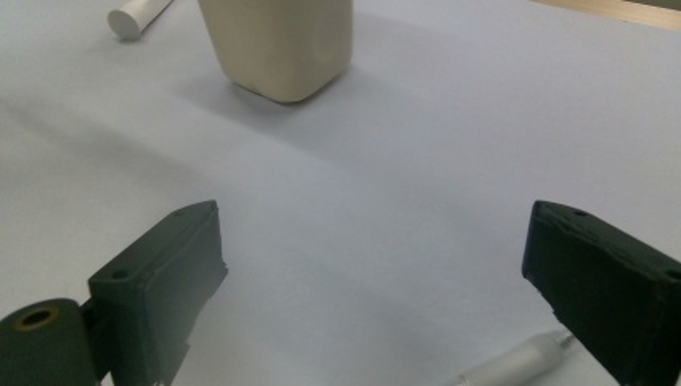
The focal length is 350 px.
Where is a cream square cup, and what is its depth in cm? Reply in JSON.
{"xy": [277, 42], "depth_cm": 20.1}
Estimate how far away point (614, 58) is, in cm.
26.8
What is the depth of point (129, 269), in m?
0.063
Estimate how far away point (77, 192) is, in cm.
20.2
